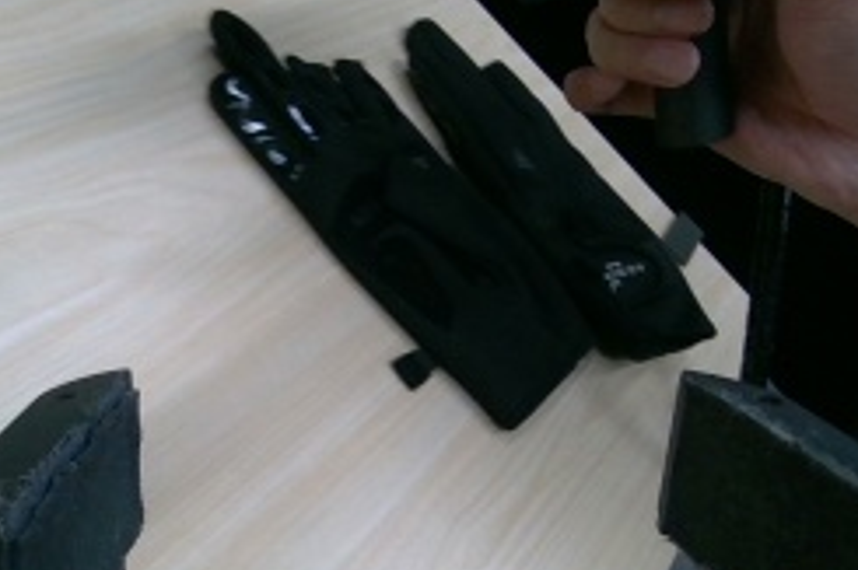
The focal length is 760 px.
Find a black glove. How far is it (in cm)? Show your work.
Position in the image: (432, 250)
Edge pixels: (223, 12), (551, 386)
Span in pixels = √((551 - 223)² + (386 - 12)²) = 497 px
Actual span ≈ 21.3 cm
Depth = focal length × actual span / span in pixels = 760 × 21.3 / 497 = 32.6 cm
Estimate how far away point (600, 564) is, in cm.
30.2
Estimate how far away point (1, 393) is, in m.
0.223
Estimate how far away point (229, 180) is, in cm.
30.5
